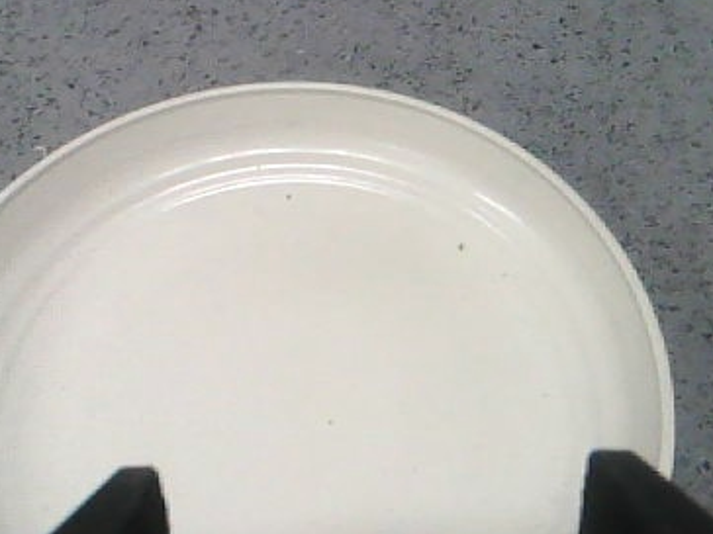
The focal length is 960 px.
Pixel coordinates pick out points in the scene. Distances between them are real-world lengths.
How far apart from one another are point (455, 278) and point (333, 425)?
0.057m

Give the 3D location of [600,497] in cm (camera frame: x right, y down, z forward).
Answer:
(2.7, 2.6, 11.0)

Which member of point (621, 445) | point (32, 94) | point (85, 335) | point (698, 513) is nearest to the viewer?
point (698, 513)

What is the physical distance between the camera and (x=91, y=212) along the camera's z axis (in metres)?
0.292

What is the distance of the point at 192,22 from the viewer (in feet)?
1.182

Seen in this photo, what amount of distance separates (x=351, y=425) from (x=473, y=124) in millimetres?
97

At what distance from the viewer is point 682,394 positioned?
0.895ft

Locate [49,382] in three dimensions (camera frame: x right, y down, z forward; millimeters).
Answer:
(-84, 32, 271)

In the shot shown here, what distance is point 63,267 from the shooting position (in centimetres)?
28.5

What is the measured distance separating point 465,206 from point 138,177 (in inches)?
3.91

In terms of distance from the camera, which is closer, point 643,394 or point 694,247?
point 643,394

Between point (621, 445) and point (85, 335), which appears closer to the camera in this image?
point (621, 445)

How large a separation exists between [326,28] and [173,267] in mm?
117

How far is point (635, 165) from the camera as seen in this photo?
319 millimetres

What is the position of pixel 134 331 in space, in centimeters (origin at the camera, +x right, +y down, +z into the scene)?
(-6.4, 1.9, 28.0)

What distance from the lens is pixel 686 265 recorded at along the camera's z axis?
0.974 feet

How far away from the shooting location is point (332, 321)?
28.1 centimetres

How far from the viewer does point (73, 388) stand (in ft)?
0.889

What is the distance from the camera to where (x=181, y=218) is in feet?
0.977

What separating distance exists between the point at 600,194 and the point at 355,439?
0.382ft

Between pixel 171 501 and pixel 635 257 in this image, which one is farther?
pixel 635 257

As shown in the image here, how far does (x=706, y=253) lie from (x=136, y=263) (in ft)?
0.565

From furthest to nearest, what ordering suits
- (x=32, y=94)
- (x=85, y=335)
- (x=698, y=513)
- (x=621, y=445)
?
(x=32, y=94) → (x=85, y=335) → (x=621, y=445) → (x=698, y=513)
